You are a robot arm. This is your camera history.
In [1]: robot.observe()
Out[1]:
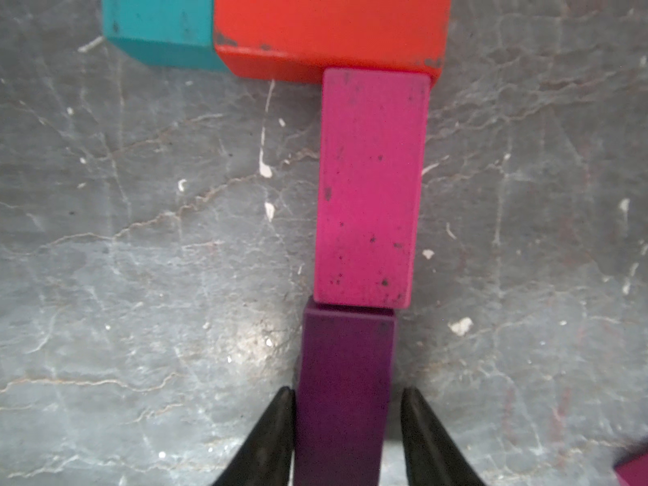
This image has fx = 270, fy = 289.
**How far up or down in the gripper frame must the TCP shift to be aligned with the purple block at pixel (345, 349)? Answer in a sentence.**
Aligning the fingers with the purple block at pixel (345, 349), as seen in the wrist camera, takes a vertical move of 2.6 cm up.

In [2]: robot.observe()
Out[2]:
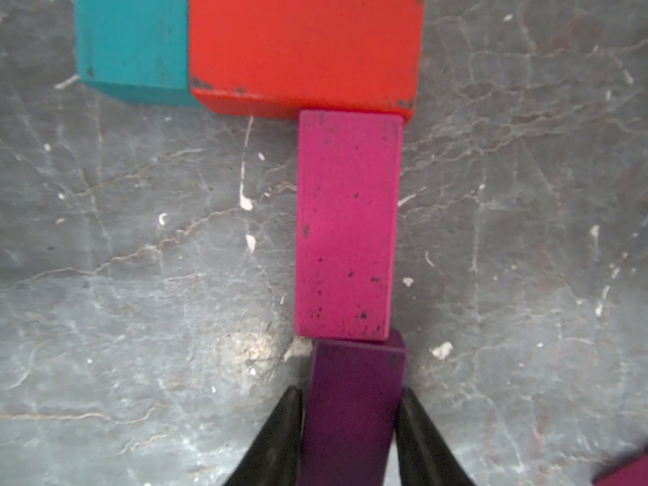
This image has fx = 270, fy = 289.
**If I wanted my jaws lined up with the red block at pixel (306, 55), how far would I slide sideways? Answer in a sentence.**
The off-center distance of the red block at pixel (306, 55) from the gripper centerline is 1.2 cm to the left.

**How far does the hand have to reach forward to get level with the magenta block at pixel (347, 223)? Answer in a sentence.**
The approach-axis offset between the TCP and the magenta block at pixel (347, 223) is 0.8 cm.

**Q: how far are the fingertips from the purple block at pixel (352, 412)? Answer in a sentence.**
The Euclidean distance from the gripper fingertips to the purple block at pixel (352, 412) is 1.3 cm.

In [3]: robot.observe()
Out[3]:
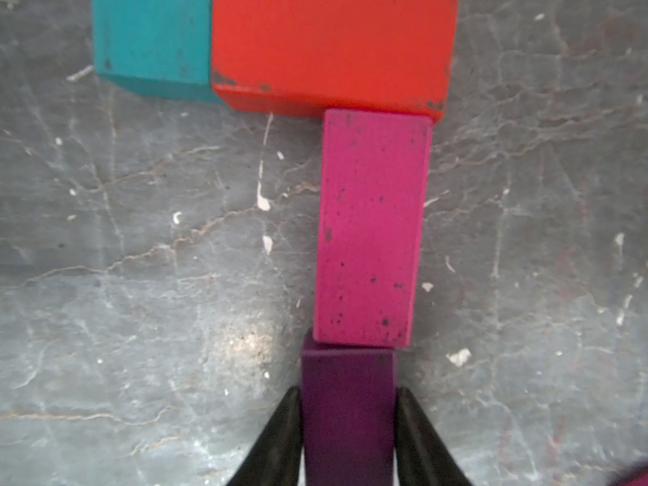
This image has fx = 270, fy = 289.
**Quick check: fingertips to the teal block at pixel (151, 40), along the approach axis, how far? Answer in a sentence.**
The gripper's remaining advance to be level with the teal block at pixel (151, 40) is 1.6 cm.

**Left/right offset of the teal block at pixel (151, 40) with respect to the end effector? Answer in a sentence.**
For the fingers to line up with the teal block at pixel (151, 40), the hand should shift 4.9 cm to the left.

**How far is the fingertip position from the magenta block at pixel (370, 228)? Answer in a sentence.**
The distance separating the magenta block at pixel (370, 228) from the fingertips is 5.9 cm.

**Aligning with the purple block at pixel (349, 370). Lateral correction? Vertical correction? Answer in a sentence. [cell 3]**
In the wrist camera view, aligning the jaws with the purple block at pixel (349, 370) takes a move of 0.1 cm to the left and 2.1 cm up.

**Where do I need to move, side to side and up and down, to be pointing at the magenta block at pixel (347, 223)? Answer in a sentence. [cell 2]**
Aligning the claw with the magenta block at pixel (347, 223) in the gripper's own frame takes 0.2 cm to the left and 5.8 cm up.

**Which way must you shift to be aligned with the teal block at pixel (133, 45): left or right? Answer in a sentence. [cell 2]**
Compared with the jaws, the teal block at pixel (133, 45) is off to the left.

